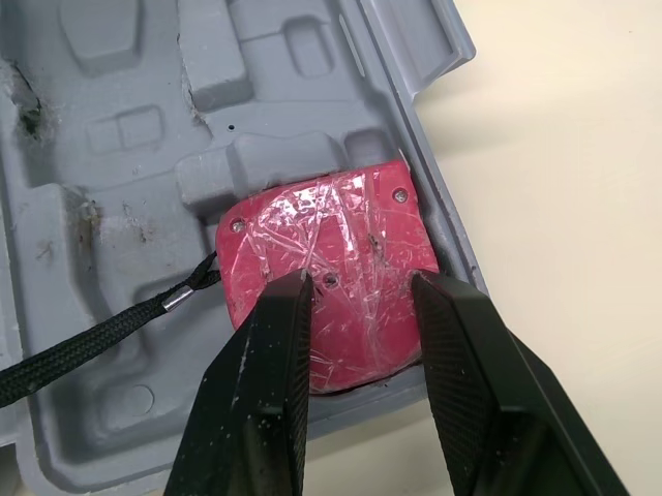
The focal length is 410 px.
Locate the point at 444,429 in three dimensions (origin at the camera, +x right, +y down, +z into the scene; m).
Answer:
(0.023, 0.035, 0.080)

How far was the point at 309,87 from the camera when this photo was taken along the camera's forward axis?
13.5cm

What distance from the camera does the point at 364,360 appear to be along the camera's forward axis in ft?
0.322

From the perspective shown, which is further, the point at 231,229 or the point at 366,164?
the point at 366,164

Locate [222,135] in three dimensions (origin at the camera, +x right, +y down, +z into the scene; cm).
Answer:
(-3.4, -3.7, 12.9)

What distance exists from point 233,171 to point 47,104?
0.072 meters

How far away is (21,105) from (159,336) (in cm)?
8.2

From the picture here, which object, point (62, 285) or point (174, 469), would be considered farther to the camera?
point (62, 285)

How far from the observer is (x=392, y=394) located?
0.324 feet

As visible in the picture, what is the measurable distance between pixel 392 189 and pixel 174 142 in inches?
2.93

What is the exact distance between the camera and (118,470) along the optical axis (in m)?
0.098

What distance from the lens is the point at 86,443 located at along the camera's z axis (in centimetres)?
10.3

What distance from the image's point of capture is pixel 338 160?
118mm

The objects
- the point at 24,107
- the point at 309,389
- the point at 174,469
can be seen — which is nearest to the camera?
the point at 174,469

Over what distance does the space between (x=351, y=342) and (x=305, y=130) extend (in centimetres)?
7.0

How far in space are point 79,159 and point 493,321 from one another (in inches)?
5.19

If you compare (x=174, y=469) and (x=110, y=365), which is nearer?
(x=174, y=469)

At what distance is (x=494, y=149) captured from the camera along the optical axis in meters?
0.142

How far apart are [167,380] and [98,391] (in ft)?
0.058

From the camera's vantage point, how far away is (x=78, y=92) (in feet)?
0.445

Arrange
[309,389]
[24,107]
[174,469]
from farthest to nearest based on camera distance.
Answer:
[24,107] → [309,389] → [174,469]

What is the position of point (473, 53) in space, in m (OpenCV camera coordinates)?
(0.039, -0.054, 0.108)

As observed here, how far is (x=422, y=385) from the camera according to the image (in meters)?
0.099
